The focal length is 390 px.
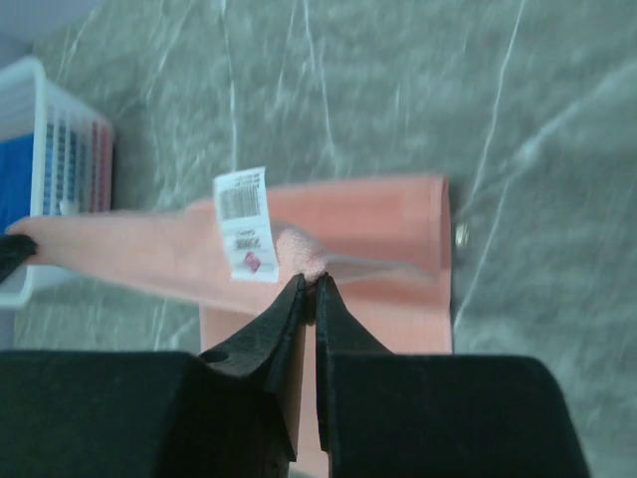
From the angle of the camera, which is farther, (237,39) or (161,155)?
(161,155)

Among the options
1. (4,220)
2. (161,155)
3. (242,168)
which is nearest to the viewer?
(242,168)

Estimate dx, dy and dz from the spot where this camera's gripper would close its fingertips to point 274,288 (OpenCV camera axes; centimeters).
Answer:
(-1.7, 0.3, 1.9)

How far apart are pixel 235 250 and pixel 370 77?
217 mm

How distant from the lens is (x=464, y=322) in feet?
0.89

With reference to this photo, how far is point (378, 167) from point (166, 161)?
0.871 feet

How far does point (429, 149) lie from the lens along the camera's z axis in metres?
0.29

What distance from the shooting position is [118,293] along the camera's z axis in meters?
0.48

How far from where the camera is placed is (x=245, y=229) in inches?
6.43

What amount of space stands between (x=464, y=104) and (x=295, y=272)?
202 mm

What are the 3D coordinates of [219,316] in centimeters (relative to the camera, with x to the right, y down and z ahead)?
(-10.6, 7.8, 38.6)

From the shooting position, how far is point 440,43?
0.960 ft

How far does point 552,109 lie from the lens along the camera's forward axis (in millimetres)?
252

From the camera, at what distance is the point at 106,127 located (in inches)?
19.02

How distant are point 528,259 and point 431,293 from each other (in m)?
0.07

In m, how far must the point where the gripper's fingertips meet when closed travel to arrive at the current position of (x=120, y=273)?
0.16

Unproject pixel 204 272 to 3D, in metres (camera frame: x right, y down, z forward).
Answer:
(-0.065, 0.019, 0.208)

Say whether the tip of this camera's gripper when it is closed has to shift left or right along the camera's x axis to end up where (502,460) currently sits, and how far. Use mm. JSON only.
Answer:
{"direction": "right", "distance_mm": 18}

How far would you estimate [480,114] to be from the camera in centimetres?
27.5

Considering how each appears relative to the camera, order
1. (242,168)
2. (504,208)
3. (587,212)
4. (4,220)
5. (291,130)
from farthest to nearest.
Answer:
(4,220) → (242,168) → (291,130) → (504,208) → (587,212)

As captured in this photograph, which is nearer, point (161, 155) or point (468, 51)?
point (468, 51)

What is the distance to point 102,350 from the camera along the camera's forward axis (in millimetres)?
492

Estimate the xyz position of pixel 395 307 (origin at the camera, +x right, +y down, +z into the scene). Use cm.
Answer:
(5.2, 5.3, 29.6)

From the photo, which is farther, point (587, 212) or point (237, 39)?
point (237, 39)

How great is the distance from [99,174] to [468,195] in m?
0.43

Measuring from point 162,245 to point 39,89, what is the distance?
303 mm

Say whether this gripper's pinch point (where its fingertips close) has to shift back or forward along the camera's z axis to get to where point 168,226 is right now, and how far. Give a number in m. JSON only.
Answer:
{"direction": "forward", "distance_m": 0.076}
